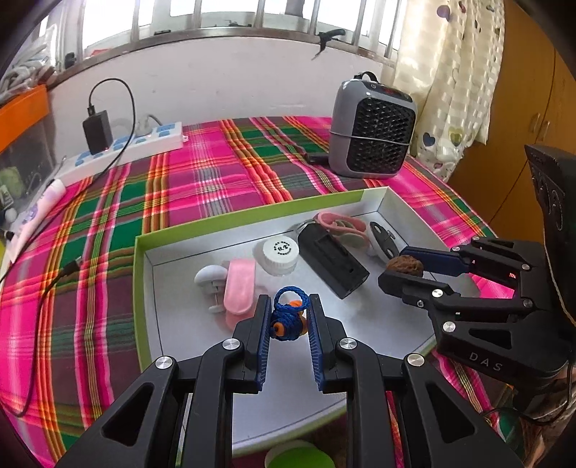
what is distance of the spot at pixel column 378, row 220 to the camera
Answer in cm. 23 cm
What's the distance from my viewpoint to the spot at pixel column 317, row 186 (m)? 0.26 m
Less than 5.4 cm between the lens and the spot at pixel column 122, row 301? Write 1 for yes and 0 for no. 0
